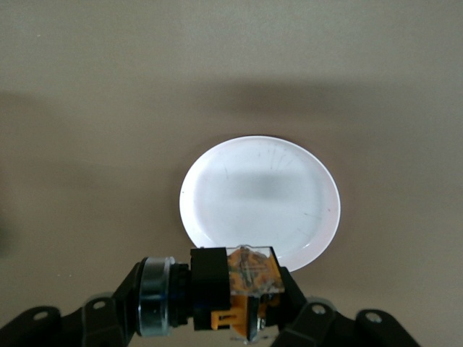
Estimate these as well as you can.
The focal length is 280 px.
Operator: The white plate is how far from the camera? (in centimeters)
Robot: 33.2 cm
